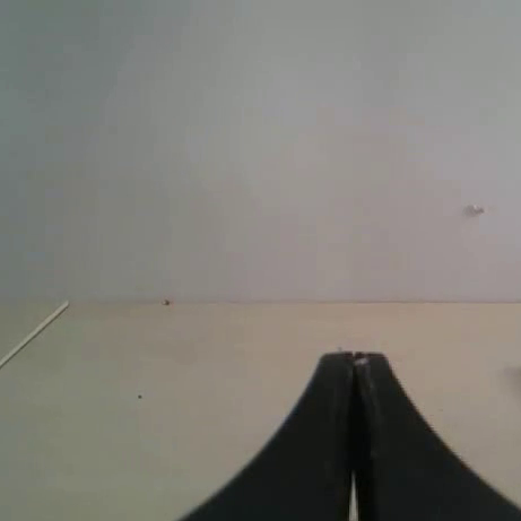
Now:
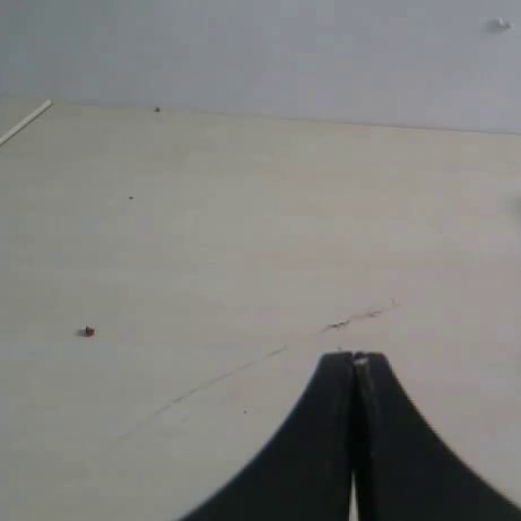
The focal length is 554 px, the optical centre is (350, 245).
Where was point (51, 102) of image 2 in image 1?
[68, 303]
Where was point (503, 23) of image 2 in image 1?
[477, 208]
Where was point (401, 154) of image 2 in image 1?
[398, 330]
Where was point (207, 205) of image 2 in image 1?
[213, 397]
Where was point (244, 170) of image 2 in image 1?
[248, 357]
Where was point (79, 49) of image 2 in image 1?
[98, 254]
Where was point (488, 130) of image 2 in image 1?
[478, 301]
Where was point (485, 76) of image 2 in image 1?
[468, 253]
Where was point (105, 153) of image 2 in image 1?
[116, 350]
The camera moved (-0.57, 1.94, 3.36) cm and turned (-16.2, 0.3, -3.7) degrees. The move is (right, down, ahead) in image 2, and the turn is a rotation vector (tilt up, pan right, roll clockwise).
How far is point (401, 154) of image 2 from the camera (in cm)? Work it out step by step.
In image 1: (398, 330)
Lens distortion: small
With the camera's turn undone = (398, 330) rotated by (16.2, -0.3, 3.7) degrees = (394, 175)
Parallax in y = 175 - 154 = 21 px
Pixels from centre = 175 - 245 = -70 px
Depth = (focal length * move down - pixels from centre * move ahead) / parallax = (554 * 1.94 - (-70) * 3.36) / 21 = (1074.76 - (-235.2)) / 21 = 1309.96 / 21 = 62.4 cm
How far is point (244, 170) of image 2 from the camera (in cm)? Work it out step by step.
In image 1: (248, 357)
Lens distortion: small
With the camera's turn undone = (248, 357) rotated by (16.2, -0.3, 3.7) degrees = (245, 192)
Parallax in y = 192 - 170 = 22 px
Pixels from centre = 192 - 245 = -53 px
Depth = (focal length * move down - pixels from centre * move ahead) / parallax = (554 * 1.94 - (-53) * 3.36) / 22 = (1074.76 - (-178.08)) / 22 = 1252.84 / 22 = 56.9 cm
